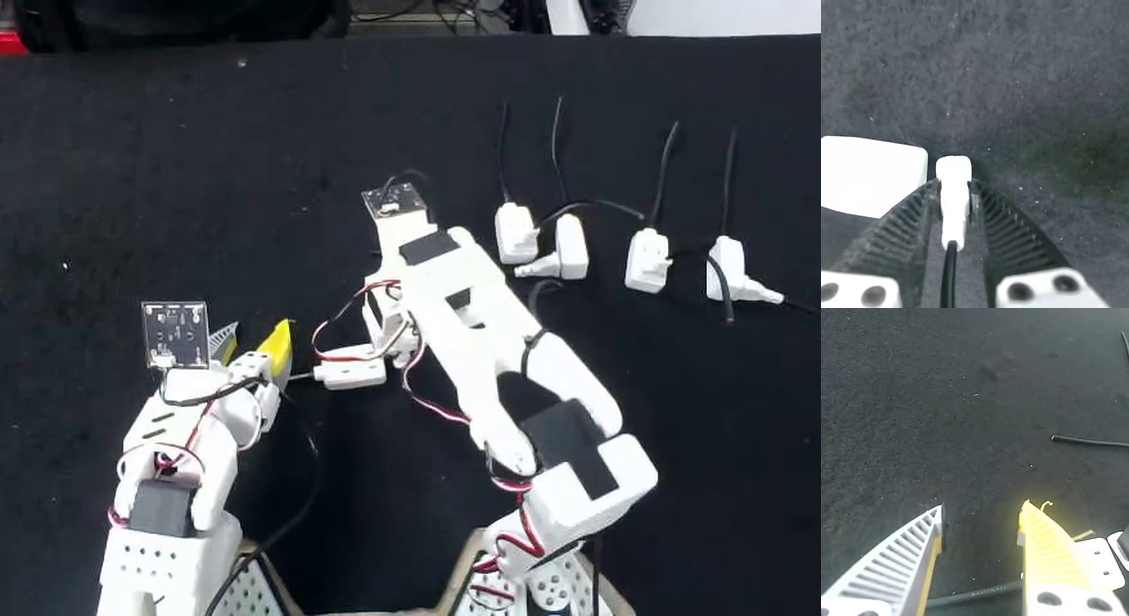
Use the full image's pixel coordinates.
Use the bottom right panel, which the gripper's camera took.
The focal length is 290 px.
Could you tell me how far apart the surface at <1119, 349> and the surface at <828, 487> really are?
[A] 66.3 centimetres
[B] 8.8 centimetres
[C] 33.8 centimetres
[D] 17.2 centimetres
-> [C] 33.8 centimetres
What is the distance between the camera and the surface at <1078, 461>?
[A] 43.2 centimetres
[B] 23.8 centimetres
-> [B] 23.8 centimetres
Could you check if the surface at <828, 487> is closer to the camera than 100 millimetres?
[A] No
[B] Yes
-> [A] No
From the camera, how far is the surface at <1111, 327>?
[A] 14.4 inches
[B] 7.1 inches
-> [A] 14.4 inches
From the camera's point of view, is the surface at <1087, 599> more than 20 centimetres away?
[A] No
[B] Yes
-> [A] No
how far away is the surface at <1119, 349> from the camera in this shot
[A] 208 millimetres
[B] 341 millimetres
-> [B] 341 millimetres
